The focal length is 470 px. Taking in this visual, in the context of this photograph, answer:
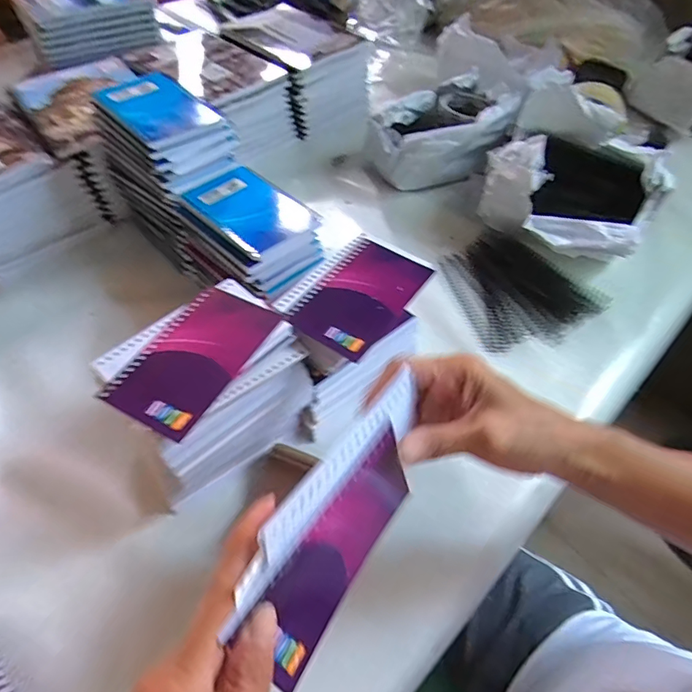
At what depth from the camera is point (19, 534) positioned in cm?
38.4

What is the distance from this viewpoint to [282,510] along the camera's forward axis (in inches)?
8.11

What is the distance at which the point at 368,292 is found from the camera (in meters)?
0.413

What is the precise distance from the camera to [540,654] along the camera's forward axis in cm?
44.0

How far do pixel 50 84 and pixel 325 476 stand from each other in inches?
27.70

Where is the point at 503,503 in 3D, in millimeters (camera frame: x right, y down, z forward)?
(136, 135, 401)

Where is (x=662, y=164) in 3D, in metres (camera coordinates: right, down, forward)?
(0.368, -0.212, 0.544)

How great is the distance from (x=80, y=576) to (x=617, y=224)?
63.1 cm

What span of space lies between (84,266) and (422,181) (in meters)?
0.471

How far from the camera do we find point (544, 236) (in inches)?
22.08

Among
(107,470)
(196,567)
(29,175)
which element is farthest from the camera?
(29,175)

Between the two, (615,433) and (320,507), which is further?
(615,433)

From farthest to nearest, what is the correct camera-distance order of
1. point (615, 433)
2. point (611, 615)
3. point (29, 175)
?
point (29, 175) > point (611, 615) > point (615, 433)

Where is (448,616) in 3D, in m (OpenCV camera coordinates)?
(0.078, 0.204, 0.353)

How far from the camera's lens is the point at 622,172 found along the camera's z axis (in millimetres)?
581

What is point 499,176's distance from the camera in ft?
1.903

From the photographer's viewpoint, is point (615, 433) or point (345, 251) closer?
point (615, 433)

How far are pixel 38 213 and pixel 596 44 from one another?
0.985m

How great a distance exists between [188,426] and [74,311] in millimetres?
319

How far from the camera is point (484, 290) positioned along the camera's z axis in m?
0.561

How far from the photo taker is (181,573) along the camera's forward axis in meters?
0.362

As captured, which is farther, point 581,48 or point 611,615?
point 581,48

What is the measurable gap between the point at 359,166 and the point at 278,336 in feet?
1.460
